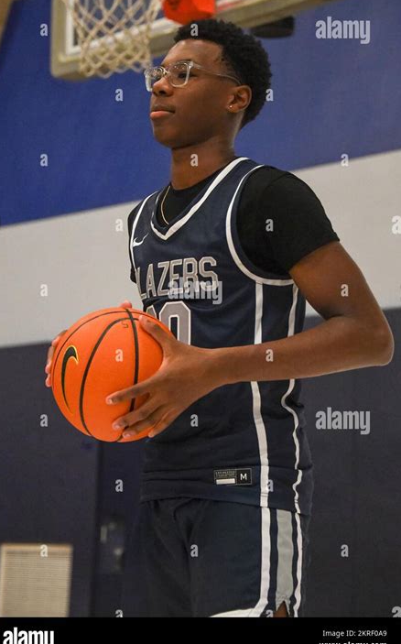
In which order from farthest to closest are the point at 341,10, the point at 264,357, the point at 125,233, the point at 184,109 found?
1. the point at 125,233
2. the point at 341,10
3. the point at 184,109
4. the point at 264,357

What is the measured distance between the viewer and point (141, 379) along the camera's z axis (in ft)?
13.8

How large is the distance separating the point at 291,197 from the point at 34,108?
5.50 m

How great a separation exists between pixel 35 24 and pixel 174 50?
4981 mm

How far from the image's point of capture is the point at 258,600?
408 centimetres

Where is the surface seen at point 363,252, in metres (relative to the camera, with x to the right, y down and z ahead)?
(0.63, -0.27, 7.26)

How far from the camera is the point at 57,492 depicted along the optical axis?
29.9ft

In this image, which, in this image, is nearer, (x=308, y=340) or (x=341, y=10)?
(x=308, y=340)

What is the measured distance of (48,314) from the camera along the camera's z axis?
946cm

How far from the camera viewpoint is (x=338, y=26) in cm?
752

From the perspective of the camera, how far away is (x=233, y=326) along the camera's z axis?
4401mm

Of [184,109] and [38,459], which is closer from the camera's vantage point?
[184,109]

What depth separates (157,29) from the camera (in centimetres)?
844

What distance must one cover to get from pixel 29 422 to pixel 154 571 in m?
5.10

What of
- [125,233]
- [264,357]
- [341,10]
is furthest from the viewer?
[125,233]

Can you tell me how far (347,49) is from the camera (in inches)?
295

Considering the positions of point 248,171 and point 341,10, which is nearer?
point 248,171

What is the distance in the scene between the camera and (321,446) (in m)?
7.40

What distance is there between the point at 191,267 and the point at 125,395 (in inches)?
23.9

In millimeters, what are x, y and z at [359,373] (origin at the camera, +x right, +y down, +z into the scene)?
(606, 195, 7226)

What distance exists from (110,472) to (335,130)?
2054 millimetres

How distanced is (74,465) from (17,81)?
219cm

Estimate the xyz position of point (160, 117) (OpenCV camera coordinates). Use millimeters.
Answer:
(-102, -524, 4857)
